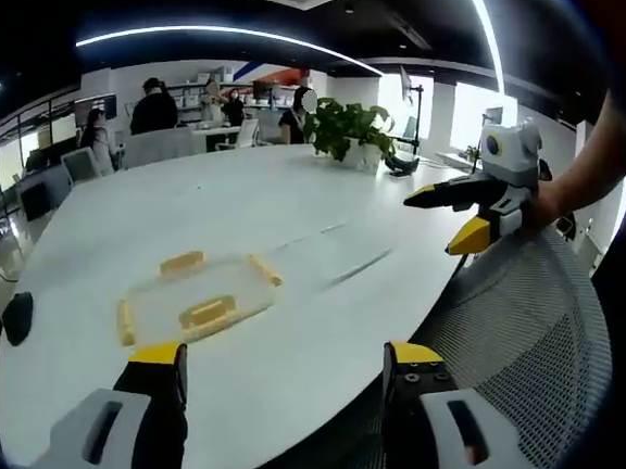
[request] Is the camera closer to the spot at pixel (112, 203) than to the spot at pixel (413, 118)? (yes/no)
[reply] Yes.
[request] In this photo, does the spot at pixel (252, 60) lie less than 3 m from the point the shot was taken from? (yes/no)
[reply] No.
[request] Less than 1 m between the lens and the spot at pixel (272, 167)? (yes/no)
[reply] Yes.
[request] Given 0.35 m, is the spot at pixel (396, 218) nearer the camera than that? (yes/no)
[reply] No.
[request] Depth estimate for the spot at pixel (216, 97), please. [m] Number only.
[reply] 4.258
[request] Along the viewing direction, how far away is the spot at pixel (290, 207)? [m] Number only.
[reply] 0.497
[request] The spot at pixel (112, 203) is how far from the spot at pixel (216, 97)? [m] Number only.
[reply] 5.128
